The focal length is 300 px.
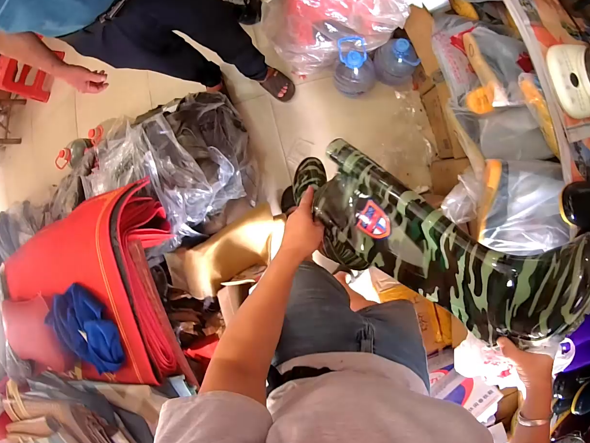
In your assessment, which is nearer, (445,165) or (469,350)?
(469,350)

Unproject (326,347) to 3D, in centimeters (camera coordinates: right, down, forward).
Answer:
(5.1, 20.8, 46.0)

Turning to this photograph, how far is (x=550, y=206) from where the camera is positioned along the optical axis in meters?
0.54

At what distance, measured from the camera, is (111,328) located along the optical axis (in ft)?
1.72

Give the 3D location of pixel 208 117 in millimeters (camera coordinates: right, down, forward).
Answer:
(-302, -358, 953)

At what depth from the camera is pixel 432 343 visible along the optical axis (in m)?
0.87

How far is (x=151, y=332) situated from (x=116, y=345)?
0.09 m

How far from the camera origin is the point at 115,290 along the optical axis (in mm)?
555

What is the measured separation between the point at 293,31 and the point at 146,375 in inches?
39.99

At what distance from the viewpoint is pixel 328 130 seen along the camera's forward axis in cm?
122.1

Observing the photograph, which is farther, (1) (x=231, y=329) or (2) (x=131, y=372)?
(2) (x=131, y=372)

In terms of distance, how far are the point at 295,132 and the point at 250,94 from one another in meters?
0.26

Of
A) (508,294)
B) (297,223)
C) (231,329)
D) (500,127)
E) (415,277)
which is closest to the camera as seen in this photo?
(508,294)

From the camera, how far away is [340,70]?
0.99m

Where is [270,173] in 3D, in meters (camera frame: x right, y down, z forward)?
(-0.106, -0.204, 1.267)

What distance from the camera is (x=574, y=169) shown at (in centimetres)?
40.6

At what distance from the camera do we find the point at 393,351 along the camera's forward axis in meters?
0.48

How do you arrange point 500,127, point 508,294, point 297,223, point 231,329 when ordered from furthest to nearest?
point 500,127, point 297,223, point 231,329, point 508,294

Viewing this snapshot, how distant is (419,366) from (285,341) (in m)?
0.27

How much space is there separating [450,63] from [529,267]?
67.5 cm

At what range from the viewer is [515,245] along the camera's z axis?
61.0 centimetres

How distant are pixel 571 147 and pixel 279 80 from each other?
1.08 metres
